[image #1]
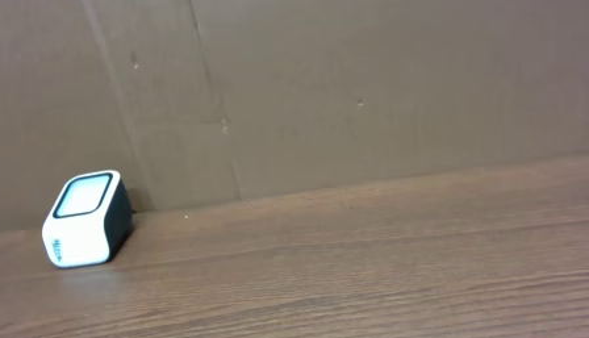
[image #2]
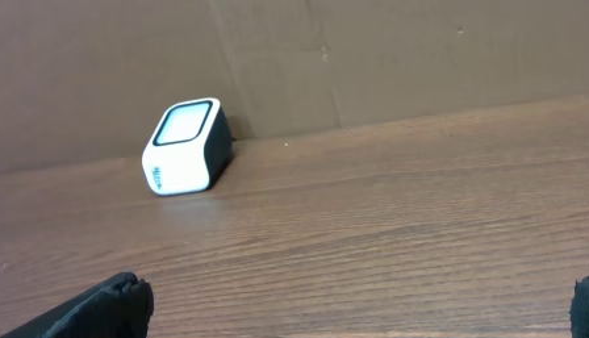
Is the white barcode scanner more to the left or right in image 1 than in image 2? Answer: left
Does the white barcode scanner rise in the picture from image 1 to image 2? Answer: yes
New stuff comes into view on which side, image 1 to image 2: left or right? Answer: left
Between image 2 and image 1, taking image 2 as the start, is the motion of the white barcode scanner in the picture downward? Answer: yes
